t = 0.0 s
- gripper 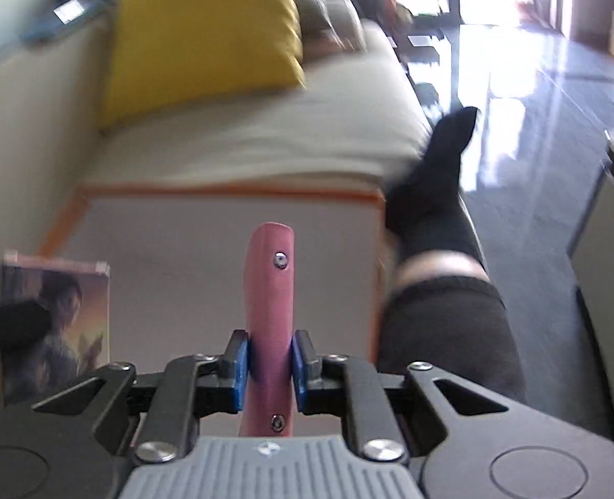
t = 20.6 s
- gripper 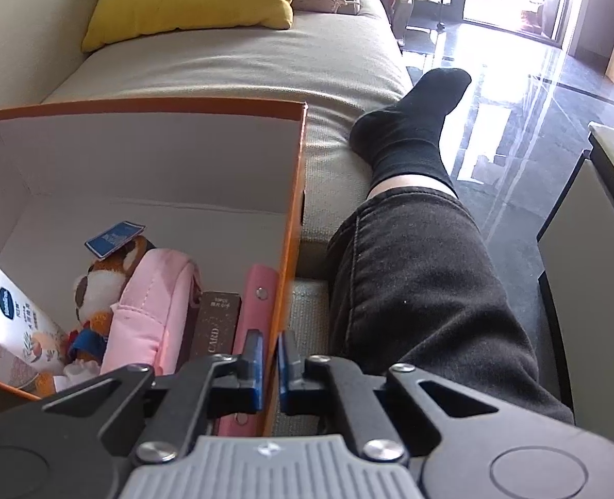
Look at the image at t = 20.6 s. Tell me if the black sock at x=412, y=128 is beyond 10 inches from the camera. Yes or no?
yes
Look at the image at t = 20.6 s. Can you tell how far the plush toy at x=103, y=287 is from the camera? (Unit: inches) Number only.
7.8
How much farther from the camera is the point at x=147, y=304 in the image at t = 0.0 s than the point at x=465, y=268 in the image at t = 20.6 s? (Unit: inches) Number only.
6.0
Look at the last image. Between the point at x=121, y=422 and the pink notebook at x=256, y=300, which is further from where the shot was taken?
pink notebook at x=256, y=300
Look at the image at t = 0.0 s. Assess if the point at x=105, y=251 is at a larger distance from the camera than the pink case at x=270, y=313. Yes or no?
yes
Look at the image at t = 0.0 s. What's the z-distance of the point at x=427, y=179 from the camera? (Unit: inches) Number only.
16.1
